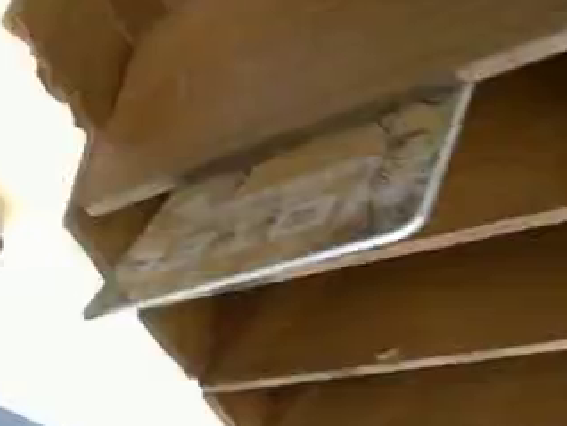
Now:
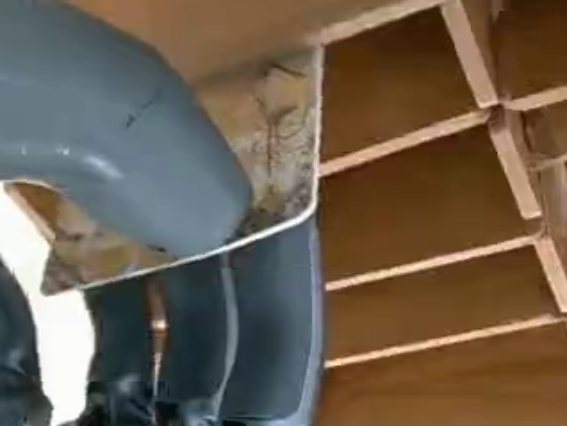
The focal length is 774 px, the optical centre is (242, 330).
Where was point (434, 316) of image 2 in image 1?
[559, 403]
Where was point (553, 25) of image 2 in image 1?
out of view
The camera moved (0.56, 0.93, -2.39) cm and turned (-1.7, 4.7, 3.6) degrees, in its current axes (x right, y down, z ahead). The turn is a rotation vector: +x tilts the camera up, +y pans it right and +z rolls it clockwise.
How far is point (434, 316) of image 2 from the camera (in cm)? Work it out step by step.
In image 1: (559, 403)
Lens distortion: small
With the camera's turn undone = (559, 403) rotated by (1.7, -4.7, -3.6) degrees = (490, 361)
Shift in x = 490 - 434 = 56 px
Pixels from centre = 490 - 242 = 248 px
Depth = (focal length · move right - pixels from centre · move ahead) / shift = (774 · 0.56 - 248 · (-2.39)) / 56 = (433.44 - (-592.72)) / 56 = 1026.16 / 56 = 18.3 cm
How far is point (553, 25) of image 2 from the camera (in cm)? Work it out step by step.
In image 1: out of view, so can't triangulate
Depth ≈ 13.6 cm
